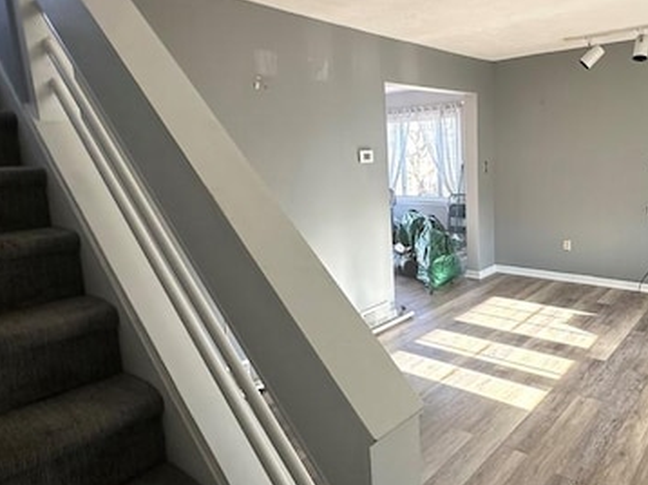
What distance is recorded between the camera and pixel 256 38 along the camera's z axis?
10.1 feet

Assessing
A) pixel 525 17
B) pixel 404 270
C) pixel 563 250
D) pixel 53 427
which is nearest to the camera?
pixel 53 427

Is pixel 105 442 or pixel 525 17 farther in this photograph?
pixel 525 17

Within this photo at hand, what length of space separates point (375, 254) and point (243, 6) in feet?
6.71

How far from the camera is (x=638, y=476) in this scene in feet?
6.27

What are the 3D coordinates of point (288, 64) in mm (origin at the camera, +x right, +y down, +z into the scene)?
(-195, -1195, 3258)

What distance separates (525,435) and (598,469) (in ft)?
1.27

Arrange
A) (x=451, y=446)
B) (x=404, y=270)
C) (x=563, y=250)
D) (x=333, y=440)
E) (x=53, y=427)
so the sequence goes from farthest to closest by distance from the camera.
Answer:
(x=404, y=270), (x=563, y=250), (x=451, y=446), (x=53, y=427), (x=333, y=440)

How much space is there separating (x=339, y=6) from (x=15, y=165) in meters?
2.05

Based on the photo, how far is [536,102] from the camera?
4.61 metres

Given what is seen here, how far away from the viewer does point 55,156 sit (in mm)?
1685

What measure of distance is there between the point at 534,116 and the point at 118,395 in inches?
182

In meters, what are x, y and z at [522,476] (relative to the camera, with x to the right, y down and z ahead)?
(0.91, 1.07, 2.05)

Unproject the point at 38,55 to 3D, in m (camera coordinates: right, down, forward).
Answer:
(-0.86, -0.60, 1.71)

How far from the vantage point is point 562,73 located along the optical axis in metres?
4.34

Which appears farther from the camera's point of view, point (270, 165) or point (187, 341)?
point (270, 165)

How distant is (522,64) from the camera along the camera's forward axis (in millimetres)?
4642

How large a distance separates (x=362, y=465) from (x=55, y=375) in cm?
105

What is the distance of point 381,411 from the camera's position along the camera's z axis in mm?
633

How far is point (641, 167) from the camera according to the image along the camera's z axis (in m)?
3.93

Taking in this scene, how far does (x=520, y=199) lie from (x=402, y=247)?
4.81ft

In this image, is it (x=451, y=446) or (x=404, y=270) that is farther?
(x=404, y=270)

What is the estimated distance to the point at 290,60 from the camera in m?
3.26
